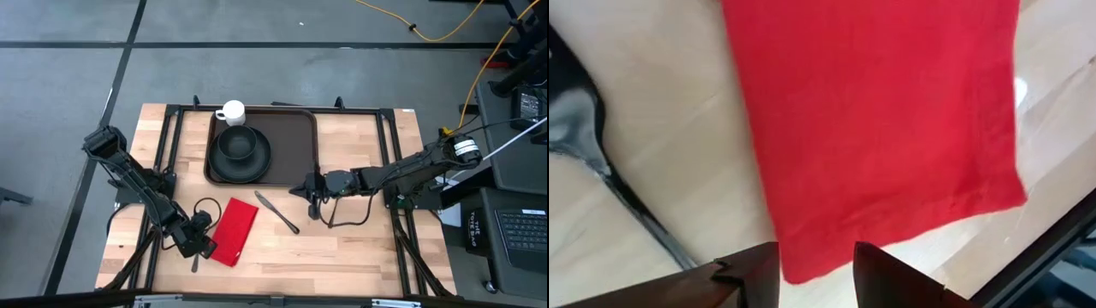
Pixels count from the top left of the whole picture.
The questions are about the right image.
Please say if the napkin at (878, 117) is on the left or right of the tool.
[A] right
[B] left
[A]
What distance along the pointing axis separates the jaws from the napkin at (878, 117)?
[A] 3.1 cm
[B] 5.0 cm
[B]
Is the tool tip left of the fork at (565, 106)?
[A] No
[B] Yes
[A]
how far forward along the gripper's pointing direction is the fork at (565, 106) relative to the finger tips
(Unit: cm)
0.6 cm
